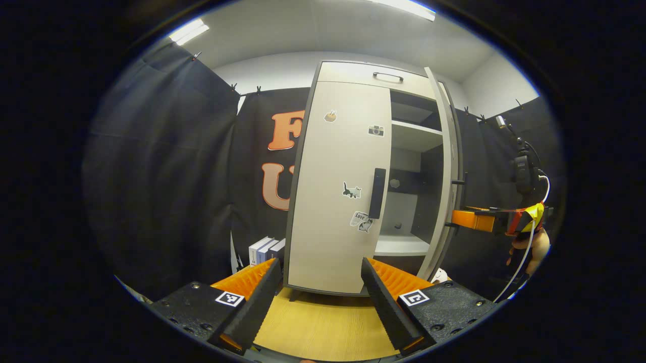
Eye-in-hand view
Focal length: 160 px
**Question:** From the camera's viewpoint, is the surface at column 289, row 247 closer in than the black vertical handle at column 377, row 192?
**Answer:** no

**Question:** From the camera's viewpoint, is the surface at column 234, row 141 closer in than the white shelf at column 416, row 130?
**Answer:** no

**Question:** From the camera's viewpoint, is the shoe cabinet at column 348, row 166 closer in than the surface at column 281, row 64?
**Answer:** yes

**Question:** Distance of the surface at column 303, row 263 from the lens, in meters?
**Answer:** Roughly 0.467 meters.

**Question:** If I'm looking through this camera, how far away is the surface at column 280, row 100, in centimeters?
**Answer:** The surface at column 280, row 100 sits about 99.7 centimeters away.

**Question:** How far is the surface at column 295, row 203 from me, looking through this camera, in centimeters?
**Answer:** Its depth is about 45.9 centimeters.

